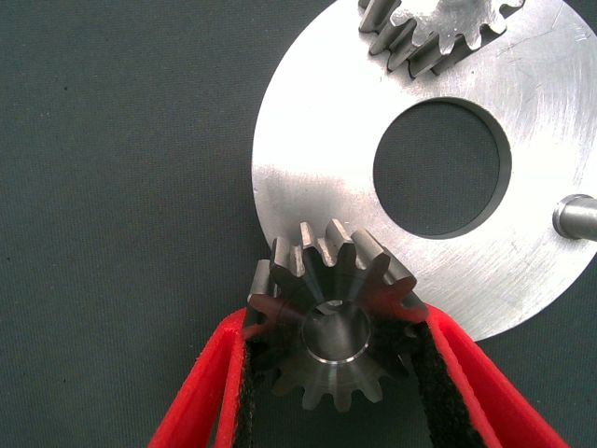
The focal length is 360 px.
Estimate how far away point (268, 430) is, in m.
0.151
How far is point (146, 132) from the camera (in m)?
0.129
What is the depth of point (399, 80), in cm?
12.5
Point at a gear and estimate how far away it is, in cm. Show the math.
Position in the image: (324, 340)
Opposite edges: (303, 396), (363, 230)
Size in the image = √((363 − 303)² + (396 − 230)²) = 177 px
Actual size ≈ 4.3 cm
Distance = focal length × actual size ÷ size in the image = 360 × 4.3 ÷ 177 = 8.7 cm
